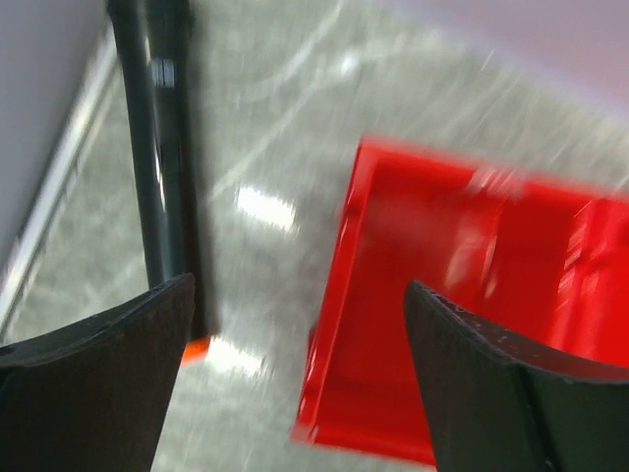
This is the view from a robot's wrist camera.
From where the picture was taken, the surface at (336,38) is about 10.0 in away.
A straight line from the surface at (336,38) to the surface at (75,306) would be 10.0 in long.
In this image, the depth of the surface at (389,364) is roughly 10.4 in.
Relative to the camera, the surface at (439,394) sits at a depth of 4.1 in.
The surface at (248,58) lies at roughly 10.0 in from the camera.
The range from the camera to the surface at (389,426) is 9.3 in.
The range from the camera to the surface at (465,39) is 9.9 in.
